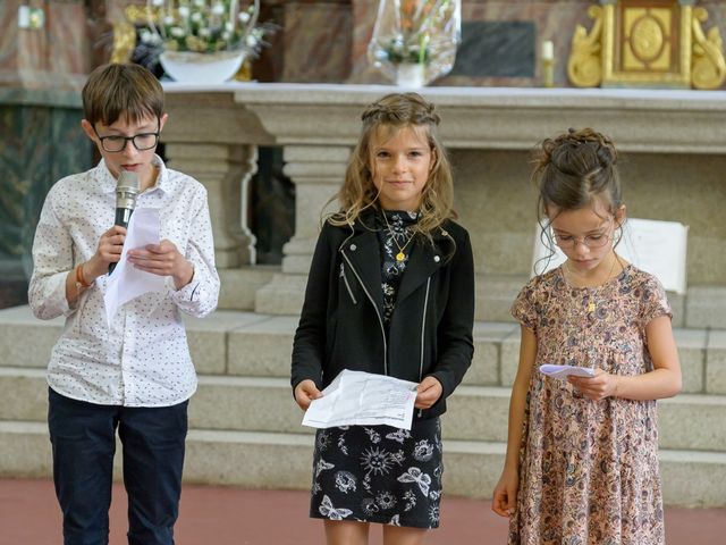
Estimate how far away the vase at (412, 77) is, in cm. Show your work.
Endpoints: (395, 75), (425, 75)
Real span ~ 13.9 cm
Span in the image = 425 - 395 = 30 px
Focal length ~ 2390 px
Depth = focal length * real span / span in the image = 2390 * 13.9 / 30 = 1107.4 cm
